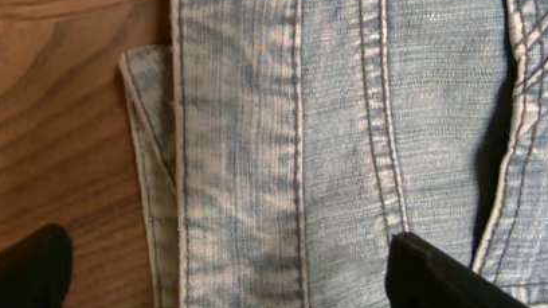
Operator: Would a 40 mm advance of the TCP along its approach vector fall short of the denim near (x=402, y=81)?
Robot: Yes.
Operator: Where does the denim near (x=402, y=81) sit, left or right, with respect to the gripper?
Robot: That's right.
